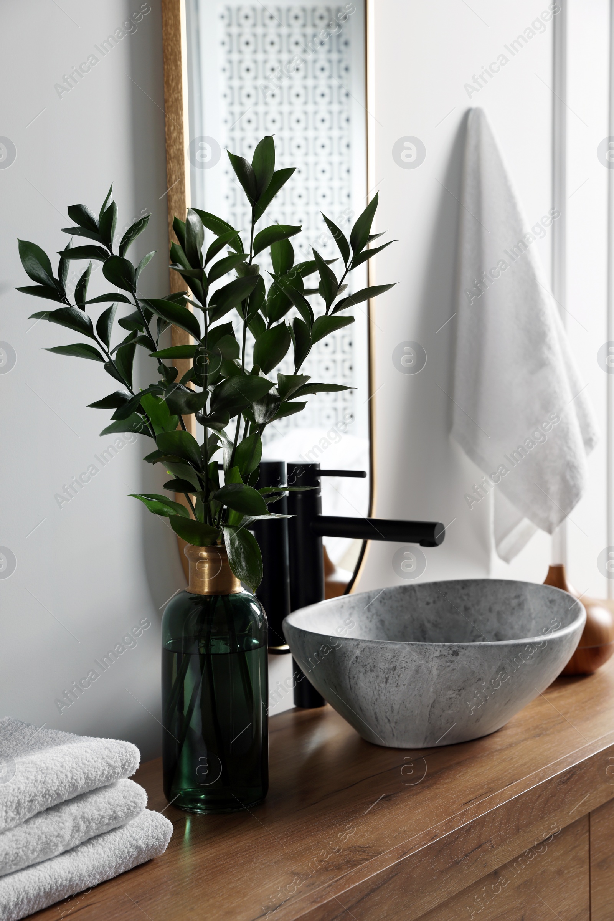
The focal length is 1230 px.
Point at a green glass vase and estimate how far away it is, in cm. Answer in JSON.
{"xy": [213, 691], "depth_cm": 133.5}
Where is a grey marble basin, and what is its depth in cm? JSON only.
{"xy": [435, 657], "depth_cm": 140.5}
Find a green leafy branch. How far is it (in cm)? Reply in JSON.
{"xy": [213, 346], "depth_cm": 130.0}
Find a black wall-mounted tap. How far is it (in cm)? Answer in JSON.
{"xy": [307, 549], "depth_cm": 163.3}
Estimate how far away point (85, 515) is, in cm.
145.5
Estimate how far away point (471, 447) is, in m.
2.014
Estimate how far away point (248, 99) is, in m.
1.635
